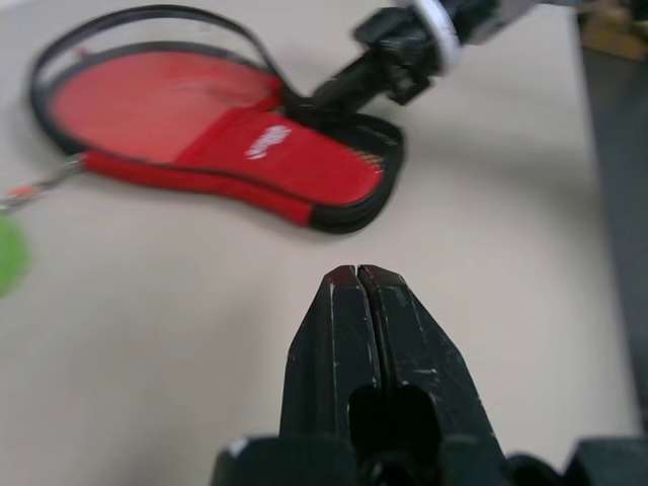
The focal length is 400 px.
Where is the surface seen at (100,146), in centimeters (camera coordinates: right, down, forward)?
(-14.3, -6.5, 25.8)

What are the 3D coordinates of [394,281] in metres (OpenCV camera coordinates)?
(0.015, 0.007, 0.084)

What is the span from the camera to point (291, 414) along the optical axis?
0.063m

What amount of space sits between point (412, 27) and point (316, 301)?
0.242 meters

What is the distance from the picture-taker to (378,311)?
74mm

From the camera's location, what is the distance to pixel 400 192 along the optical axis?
269 millimetres

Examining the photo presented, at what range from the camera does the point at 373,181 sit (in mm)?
254

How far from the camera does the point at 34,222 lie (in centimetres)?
22.2

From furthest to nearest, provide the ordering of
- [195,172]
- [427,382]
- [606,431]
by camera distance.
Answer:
1. [195,172]
2. [606,431]
3. [427,382]

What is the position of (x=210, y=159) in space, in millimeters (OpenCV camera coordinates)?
(-72, -56, 259)

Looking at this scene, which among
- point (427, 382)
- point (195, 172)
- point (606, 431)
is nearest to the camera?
point (427, 382)

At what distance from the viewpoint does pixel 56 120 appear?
272 millimetres

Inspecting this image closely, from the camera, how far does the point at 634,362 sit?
0.664 ft

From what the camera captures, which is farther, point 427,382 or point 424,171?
point 424,171

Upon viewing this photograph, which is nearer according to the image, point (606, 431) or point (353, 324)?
point (353, 324)

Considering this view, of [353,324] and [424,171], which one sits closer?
[353,324]

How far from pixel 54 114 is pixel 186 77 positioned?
0.342 feet

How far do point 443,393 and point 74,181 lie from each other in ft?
0.850

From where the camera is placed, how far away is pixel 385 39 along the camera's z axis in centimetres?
25.8

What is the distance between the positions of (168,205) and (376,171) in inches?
5.16

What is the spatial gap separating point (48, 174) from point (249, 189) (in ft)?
0.415

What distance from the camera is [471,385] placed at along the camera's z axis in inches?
2.47

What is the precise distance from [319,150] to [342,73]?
6.4 centimetres
